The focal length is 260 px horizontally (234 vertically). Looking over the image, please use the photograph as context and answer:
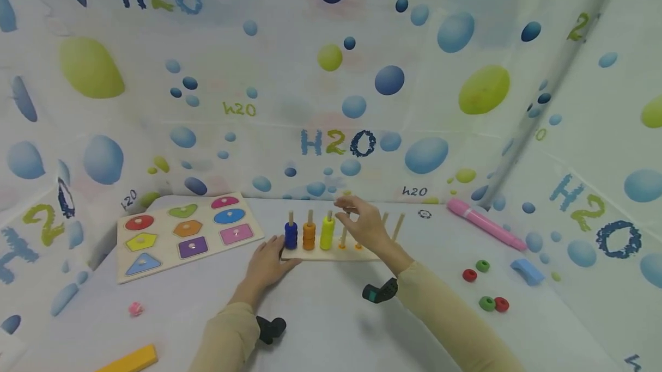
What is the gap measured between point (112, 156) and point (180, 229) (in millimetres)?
251

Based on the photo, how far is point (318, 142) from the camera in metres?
0.681

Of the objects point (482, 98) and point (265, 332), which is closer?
point (265, 332)

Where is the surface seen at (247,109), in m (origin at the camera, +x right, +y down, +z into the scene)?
(-0.199, -0.203, 0.632)

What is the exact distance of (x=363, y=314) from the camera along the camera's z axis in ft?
1.664

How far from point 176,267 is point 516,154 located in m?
0.924

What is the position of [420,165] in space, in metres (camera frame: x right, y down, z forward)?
(0.259, -0.067, 0.745)

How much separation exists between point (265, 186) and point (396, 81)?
47.5 cm

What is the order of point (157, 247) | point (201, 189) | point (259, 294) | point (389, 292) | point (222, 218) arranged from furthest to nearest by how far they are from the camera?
point (201, 189)
point (222, 218)
point (157, 247)
point (259, 294)
point (389, 292)

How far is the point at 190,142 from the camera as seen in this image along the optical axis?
668 millimetres

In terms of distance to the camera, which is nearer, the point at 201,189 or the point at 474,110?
the point at 474,110

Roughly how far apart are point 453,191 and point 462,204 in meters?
0.052

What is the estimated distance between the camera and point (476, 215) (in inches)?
30.12

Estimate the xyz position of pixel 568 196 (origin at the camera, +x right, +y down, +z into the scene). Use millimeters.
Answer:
(520, 26, 559)

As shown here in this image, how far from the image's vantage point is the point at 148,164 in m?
0.727

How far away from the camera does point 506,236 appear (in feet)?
2.314

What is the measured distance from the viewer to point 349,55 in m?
0.554

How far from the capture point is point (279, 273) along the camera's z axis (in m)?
0.542

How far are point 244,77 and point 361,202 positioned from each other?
1.300 feet

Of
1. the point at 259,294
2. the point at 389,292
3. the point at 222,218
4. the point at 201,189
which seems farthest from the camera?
the point at 201,189

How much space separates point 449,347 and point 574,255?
0.408 m

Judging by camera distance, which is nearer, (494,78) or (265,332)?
(265,332)

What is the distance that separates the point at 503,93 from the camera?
62.9cm
